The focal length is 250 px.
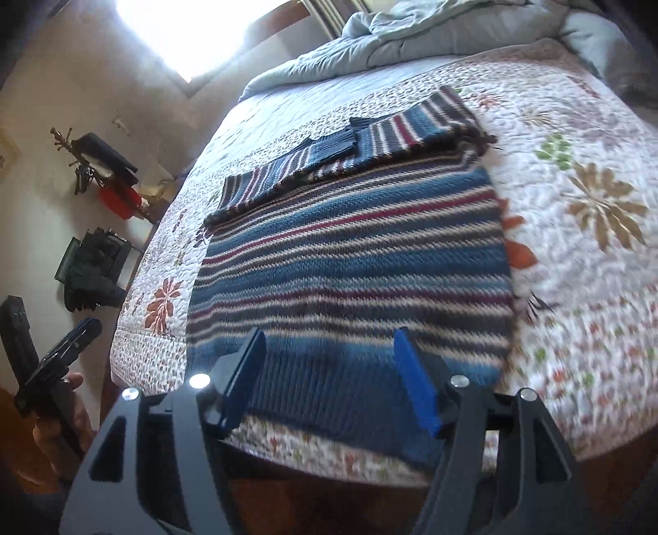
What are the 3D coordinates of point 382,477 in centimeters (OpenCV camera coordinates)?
(5.0, 19.7, 17.8)

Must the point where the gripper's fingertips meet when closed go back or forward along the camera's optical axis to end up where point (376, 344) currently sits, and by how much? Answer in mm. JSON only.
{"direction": "forward", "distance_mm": 105}

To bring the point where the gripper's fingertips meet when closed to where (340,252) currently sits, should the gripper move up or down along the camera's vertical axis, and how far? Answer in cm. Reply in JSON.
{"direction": "up", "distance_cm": 5.9}

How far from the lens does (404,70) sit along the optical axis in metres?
0.564

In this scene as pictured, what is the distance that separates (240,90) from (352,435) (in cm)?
240.2

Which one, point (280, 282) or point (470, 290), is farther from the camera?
point (280, 282)

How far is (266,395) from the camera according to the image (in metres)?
0.265

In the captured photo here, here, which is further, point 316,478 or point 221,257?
point 221,257

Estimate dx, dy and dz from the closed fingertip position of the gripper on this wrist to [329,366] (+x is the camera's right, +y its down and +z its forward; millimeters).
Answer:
(-2, 62, 119)

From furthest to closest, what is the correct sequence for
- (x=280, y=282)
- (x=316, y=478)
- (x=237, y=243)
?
(x=237, y=243), (x=280, y=282), (x=316, y=478)

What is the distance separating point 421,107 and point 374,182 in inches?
7.59

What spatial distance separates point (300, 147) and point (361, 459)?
1.913 ft

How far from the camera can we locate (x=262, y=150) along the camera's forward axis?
71.1 cm

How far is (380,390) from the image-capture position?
209mm

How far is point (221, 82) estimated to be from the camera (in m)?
1.597

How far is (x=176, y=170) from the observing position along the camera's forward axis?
2.400 m

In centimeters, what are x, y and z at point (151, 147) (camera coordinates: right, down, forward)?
(-203.3, -139.5, 207.9)

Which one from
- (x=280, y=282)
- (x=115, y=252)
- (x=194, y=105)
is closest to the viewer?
(x=280, y=282)

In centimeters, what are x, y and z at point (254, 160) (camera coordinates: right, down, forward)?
(-23.0, -33.5, 69.5)

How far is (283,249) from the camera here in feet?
1.168

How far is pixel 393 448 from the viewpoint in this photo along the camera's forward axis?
7.01 inches

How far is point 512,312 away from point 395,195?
19.6 cm

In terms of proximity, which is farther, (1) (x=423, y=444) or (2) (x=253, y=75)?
(2) (x=253, y=75)

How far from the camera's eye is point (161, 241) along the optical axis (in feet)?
2.508

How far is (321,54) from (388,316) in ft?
4.025

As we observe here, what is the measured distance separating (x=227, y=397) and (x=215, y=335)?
31.8 centimetres

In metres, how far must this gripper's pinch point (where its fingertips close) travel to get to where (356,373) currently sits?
0.121
